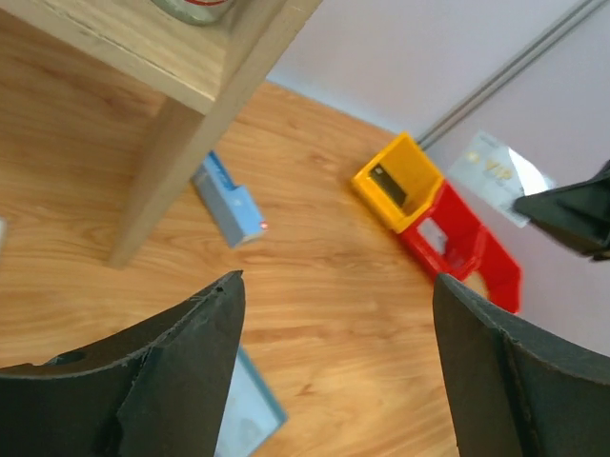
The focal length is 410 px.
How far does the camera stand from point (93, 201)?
405 millimetres

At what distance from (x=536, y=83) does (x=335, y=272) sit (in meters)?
0.627

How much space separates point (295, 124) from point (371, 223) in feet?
0.683

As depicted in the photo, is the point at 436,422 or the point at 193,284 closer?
the point at 193,284

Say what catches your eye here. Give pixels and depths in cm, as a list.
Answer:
- red bin [464, 249]: 72.2 cm
- yellow bin [395, 179]: 79.1 cm

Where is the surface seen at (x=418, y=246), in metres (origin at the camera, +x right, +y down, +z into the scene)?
(0.187, 0.029, 0.663)

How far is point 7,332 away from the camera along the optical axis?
0.311m

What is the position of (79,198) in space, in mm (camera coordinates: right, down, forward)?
(-206, -28, 398)

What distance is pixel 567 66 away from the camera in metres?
0.771

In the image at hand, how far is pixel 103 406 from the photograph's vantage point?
6.4 cm

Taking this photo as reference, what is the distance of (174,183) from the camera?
29.5 centimetres

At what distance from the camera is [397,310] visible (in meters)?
0.597

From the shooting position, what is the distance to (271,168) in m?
0.592

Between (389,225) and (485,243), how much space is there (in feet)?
0.777

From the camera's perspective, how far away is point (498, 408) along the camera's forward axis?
8.5cm

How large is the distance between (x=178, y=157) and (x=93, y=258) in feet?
0.524

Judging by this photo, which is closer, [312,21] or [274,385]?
[274,385]
